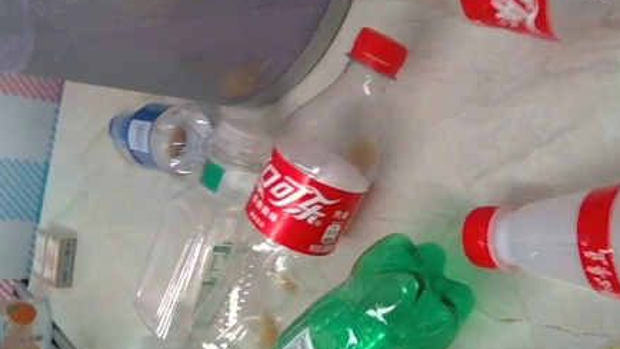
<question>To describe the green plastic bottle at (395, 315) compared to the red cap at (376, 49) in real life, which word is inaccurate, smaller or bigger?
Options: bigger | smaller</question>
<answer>smaller</answer>
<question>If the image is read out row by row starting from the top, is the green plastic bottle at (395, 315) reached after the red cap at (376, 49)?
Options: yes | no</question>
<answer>yes</answer>
